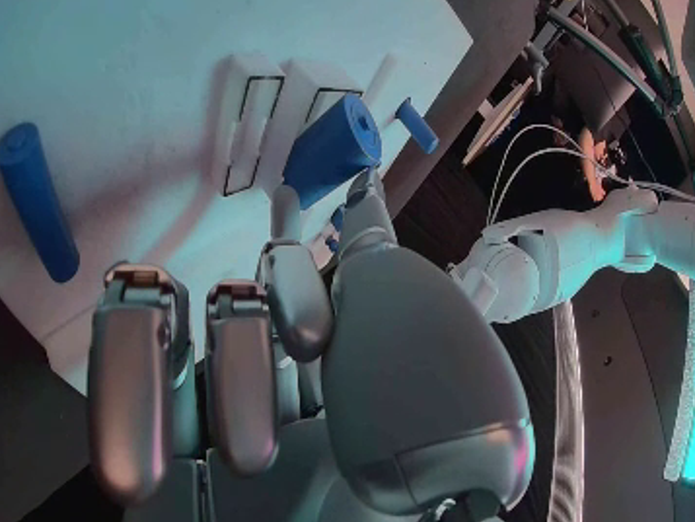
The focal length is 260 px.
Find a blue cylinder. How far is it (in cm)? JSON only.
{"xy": [345, 141], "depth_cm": 12.0}
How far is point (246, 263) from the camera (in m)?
0.220
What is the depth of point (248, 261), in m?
0.220
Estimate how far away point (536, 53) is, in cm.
82.1
